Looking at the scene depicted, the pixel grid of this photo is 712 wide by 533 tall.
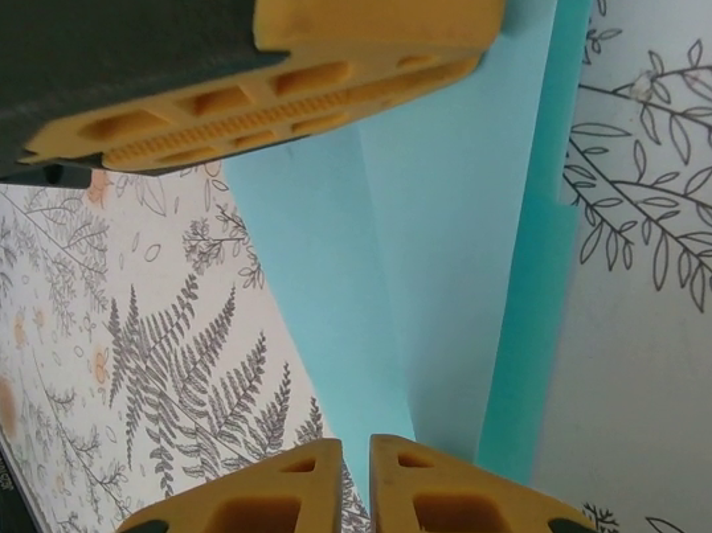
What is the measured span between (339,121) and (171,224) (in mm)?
105

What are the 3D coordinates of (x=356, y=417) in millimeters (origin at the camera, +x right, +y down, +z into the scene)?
(0, 37, 126)

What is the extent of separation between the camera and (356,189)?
0.396ft

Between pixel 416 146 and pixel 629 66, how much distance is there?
0.039 metres

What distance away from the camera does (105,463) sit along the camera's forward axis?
232mm

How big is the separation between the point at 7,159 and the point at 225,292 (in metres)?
0.101

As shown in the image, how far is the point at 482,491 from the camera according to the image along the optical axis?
0.071 meters

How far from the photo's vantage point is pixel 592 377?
8.9cm

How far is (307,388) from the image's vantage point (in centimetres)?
13.7

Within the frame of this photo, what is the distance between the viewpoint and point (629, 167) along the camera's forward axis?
8.3cm

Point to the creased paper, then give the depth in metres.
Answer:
(445, 247), 0.105 metres

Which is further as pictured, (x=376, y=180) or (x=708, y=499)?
(x=376, y=180)

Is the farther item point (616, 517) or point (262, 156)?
point (262, 156)

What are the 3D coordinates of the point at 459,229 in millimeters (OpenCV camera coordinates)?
(20, -7, 102)

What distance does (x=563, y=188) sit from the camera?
0.090 meters

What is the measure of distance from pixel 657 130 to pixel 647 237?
16 millimetres

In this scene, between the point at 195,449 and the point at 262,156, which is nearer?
the point at 262,156

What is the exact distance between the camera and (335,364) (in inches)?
5.12
